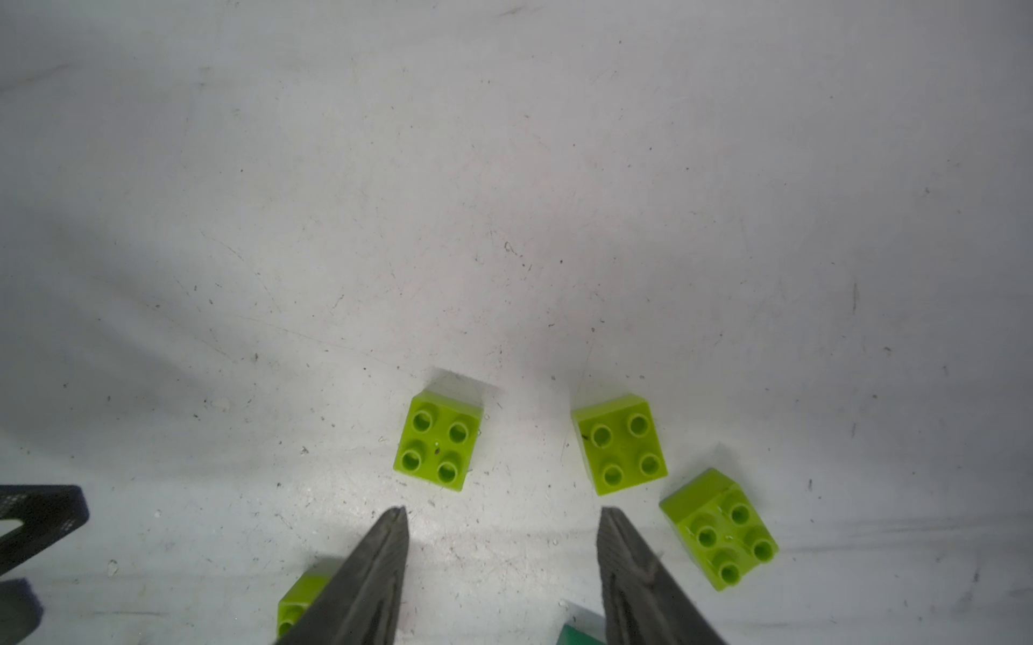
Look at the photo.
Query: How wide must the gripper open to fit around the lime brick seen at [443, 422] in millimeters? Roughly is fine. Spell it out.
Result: Thirty-one millimetres
